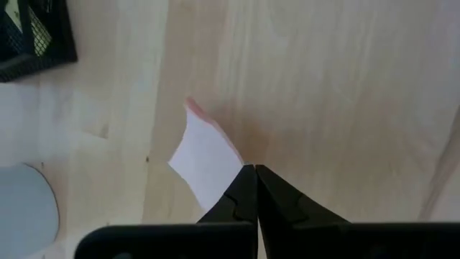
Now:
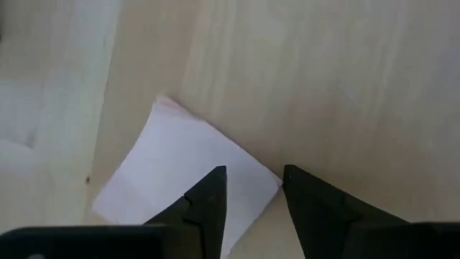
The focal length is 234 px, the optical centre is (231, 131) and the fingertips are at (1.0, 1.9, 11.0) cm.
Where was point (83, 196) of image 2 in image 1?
[145, 171]
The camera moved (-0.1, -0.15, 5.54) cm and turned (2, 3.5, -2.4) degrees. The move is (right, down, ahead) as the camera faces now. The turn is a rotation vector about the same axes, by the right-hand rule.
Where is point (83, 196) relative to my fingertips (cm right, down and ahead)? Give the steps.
Match in image 1: (145, 171)
Lens distortion: small
With the camera's turn undone = (145, 171) rotated by (-2, -3.5, 2.4) degrees = (126, 177)
Parallax in x = 126 - 83 = 43 px
Pixels from centre = 126 - 231 = -105 px
Depth = (focal length * move right - pixels from centre * move ahead) / parallax = (234 * (-0.1) - (-105) * 5.54) / 43 = (-23.4 - (-581.7)) / 43 = 558.3 / 43 = 13.0 cm
Right of the camera = (x - centre x) * depth / focal length = (83 - 231) * 13.0 / 234 = -8.2 cm
Down from the camera = (y - centre y) * depth / focal length = (196 - 131) * 13.0 / 234 = 3.6 cm
Offset = (right, down, depth) - fingertips = (-8.2, 3.6, 13.0) - (1.0, 1.9, 11.0) = (-9.2, 1.7, 2.0) cm
Between the fingers? no
